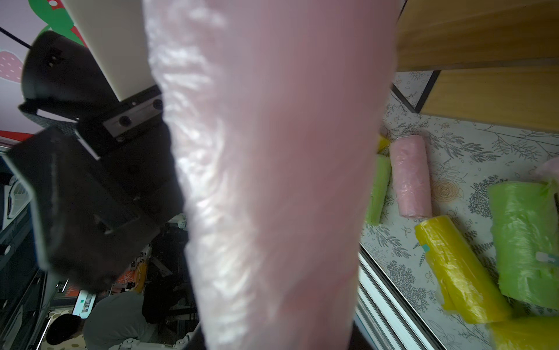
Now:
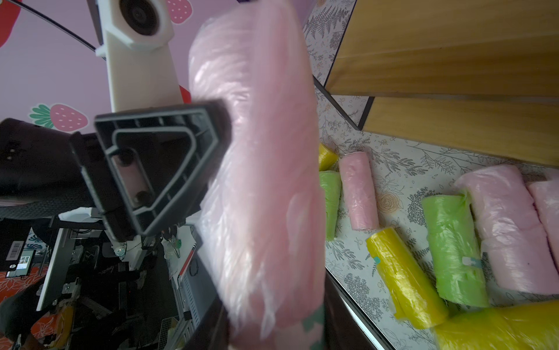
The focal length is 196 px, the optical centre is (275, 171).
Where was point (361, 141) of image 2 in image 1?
[418, 125]
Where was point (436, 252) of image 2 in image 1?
[501, 244]
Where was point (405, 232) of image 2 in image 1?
[463, 223]
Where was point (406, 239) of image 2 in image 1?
[464, 231]
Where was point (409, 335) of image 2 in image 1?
[459, 331]
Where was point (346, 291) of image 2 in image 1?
[387, 277]
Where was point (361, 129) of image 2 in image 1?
[418, 111]
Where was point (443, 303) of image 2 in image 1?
[505, 301]
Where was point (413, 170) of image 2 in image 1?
[481, 156]
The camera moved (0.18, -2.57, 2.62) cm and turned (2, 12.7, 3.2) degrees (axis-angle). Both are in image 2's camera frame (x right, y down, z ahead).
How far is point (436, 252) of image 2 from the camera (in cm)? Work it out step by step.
In image 1: (501, 244)
Lens distortion: small, but non-square pixels can throw off triangulation
Depth by eye ≈ 28.5 cm
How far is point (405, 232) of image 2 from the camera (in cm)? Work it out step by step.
In image 1: (463, 223)
Lens distortion: small
Without the rotation = (463, 223) rotated by (-2, -12.7, -3.2) degrees = (397, 214)
Shift in y = 214 - 232 = -18 px
Pixels from centre = 214 - 171 = 43 px
Depth = (focal length * move down - pixels from centre * move ahead) / shift = (196 * (-2.57) - 43 * 2.62) / (-18) = (-503.72 - 112.66) / (-18) = -616.38 / (-18) = 34.2 cm
